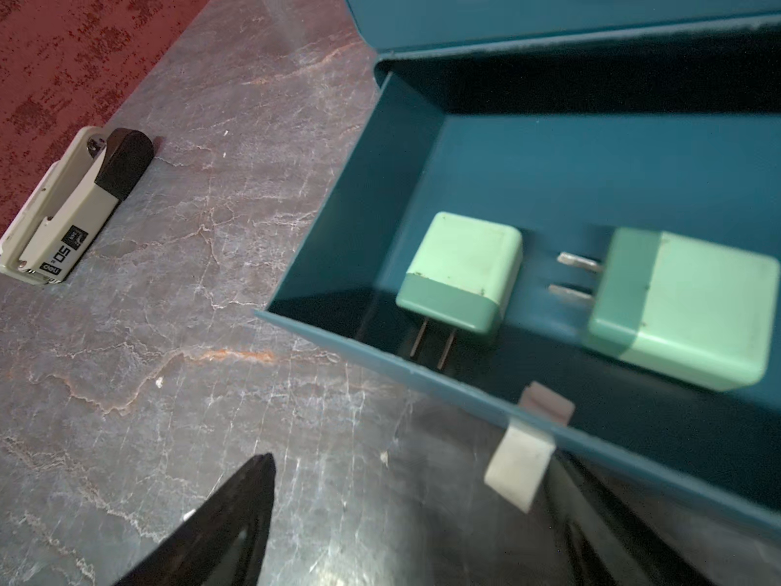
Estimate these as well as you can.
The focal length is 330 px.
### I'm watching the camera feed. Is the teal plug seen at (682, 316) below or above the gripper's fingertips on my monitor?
above

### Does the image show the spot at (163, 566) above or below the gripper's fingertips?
below

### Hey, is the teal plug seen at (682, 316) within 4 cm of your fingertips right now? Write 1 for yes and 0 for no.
0

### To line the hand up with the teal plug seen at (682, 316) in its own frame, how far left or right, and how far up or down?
8.3 cm right, 3.6 cm up

